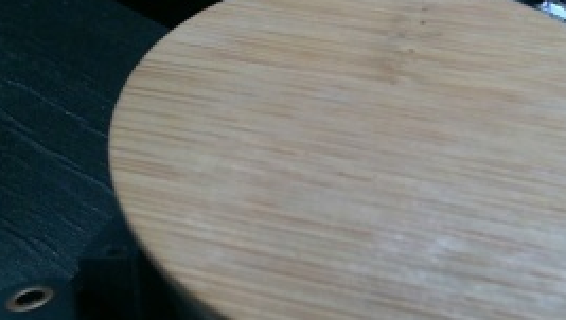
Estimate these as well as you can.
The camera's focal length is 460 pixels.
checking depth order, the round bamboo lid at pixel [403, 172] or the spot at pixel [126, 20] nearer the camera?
round bamboo lid at pixel [403, 172]
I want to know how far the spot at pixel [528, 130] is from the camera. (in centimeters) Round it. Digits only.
7
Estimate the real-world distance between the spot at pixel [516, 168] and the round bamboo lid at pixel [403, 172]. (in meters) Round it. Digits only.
0.02
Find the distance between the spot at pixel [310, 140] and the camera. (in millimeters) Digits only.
74
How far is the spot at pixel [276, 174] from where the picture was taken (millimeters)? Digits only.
69
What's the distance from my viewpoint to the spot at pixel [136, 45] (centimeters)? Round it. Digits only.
28
